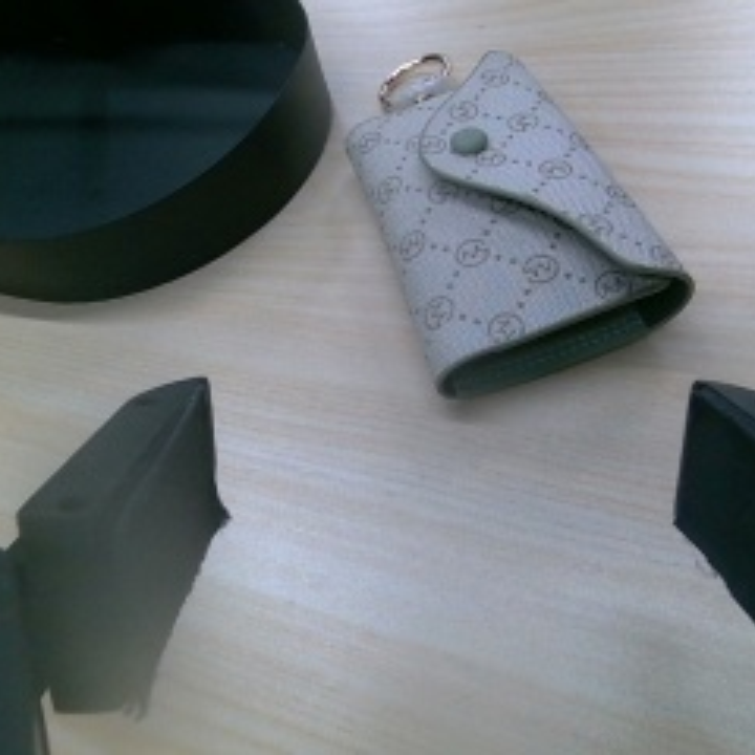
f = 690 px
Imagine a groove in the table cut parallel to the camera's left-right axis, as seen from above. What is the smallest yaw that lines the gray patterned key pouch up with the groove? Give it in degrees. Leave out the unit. 75
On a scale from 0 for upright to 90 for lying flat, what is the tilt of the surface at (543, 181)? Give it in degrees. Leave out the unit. 80
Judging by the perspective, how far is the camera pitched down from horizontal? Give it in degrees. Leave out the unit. 54
